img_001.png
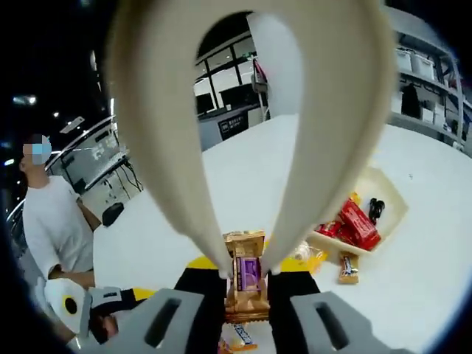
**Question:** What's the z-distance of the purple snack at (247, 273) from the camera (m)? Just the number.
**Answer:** 0.09

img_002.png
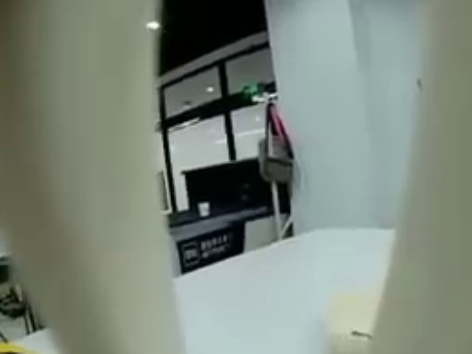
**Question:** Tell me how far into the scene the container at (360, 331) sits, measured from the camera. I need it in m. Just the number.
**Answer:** 0.32

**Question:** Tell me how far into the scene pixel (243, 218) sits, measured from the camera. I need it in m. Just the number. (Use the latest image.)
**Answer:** 2.60

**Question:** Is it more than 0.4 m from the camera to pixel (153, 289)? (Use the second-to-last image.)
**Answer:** no

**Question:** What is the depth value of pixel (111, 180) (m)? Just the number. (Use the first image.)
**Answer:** 2.73

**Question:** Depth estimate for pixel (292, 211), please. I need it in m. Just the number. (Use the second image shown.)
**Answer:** 2.89

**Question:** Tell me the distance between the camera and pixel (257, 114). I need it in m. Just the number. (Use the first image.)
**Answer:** 2.31

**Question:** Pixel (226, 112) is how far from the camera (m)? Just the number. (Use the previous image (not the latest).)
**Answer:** 1.97

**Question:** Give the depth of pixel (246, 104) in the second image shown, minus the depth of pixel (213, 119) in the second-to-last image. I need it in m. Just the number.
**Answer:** 1.98

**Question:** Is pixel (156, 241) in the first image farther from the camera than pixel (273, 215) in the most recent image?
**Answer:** no

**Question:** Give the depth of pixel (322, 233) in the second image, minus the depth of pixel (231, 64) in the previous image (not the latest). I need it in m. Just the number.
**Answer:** -1.69

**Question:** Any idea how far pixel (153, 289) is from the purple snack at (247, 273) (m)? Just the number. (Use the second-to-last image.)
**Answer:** 0.18

